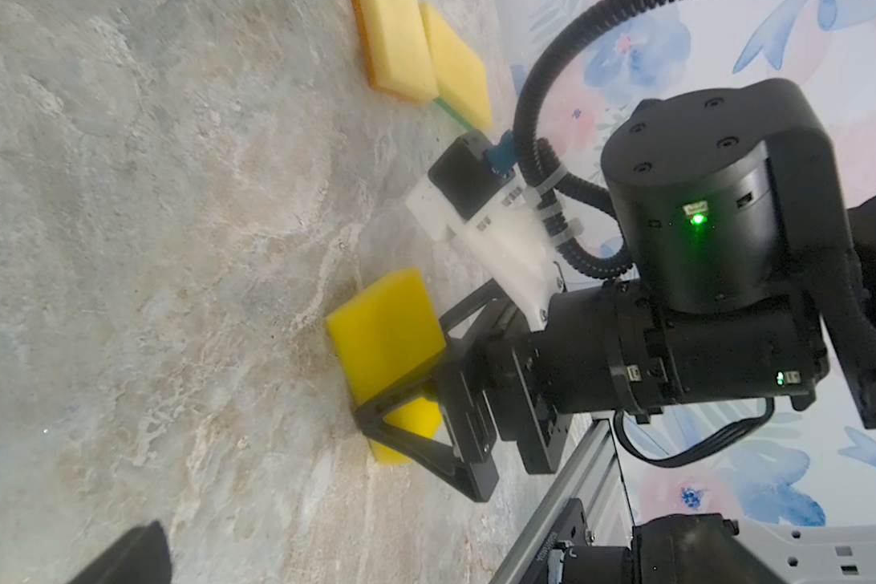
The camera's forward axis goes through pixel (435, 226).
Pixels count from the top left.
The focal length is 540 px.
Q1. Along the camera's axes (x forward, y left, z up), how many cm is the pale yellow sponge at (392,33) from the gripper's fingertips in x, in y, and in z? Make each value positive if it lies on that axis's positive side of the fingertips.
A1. (29.7, 2.3, 19.5)

